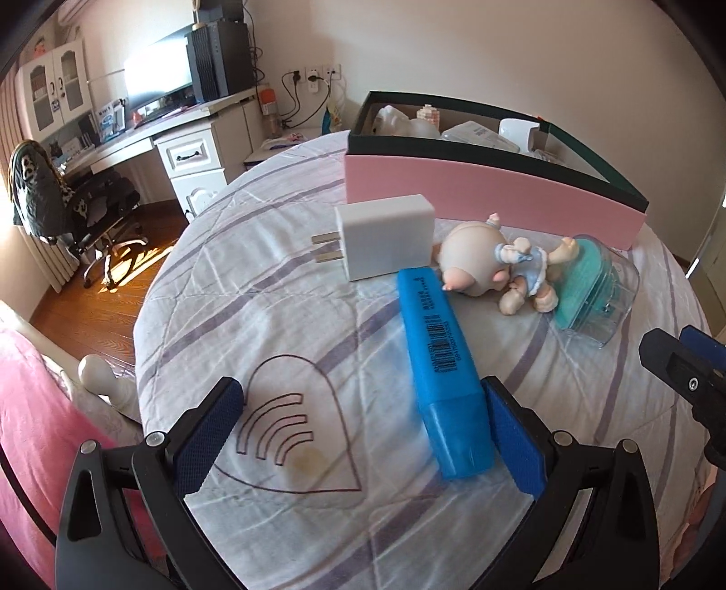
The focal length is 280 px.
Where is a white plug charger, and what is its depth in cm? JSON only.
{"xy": [386, 242], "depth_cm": 14.1}
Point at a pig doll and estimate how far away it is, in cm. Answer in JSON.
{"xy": [494, 268], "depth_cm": 12.4}
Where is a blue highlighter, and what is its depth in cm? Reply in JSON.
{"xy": [442, 358], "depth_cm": 10.5}
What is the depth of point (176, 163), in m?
0.857
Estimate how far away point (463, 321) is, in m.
0.133
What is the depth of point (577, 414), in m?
0.094
